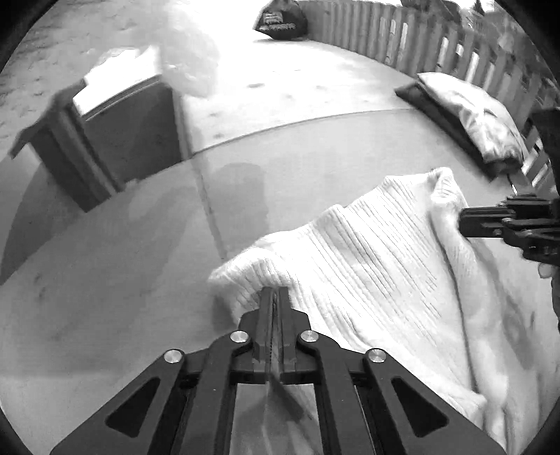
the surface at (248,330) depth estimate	7.9 centimeters
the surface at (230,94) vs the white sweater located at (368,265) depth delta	20.5 centimeters
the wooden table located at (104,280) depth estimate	14.9 centimeters
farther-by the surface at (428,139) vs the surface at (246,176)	4.7 centimeters
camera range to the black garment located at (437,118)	27.2 centimeters
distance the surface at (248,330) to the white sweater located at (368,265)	9.7 centimeters
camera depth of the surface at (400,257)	14.3 centimeters
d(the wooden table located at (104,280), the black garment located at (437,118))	54.5 centimeters
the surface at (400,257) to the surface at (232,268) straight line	12.0 centimeters
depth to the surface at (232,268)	11.9 centimeters
